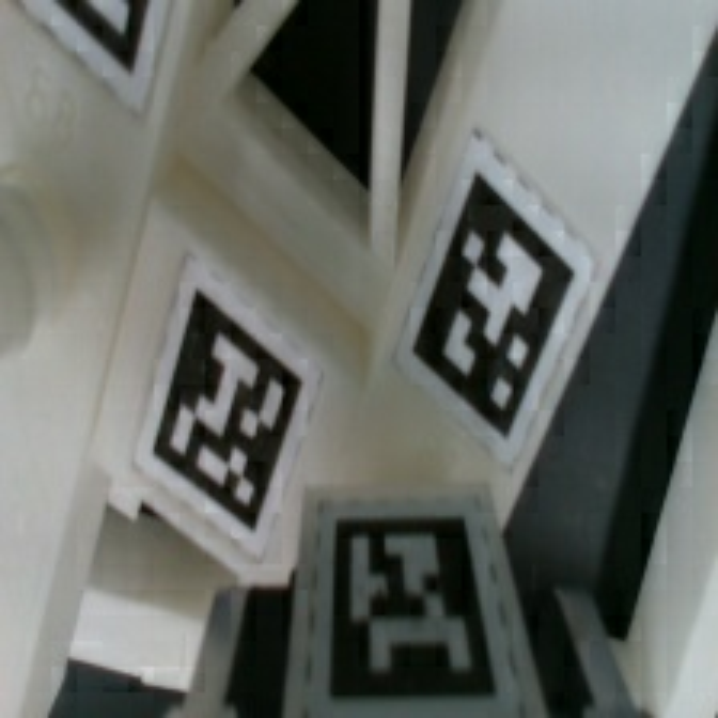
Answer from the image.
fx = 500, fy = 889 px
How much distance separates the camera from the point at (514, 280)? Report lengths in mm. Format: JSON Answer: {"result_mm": 84}
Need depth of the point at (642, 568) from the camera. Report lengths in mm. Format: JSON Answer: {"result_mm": 219}
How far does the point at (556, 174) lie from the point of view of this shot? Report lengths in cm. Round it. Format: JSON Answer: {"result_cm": 8}
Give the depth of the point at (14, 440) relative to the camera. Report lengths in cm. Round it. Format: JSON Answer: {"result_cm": 9}
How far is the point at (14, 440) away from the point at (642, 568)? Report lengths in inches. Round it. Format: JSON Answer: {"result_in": 9}
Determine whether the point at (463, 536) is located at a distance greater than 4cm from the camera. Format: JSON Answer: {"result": true}
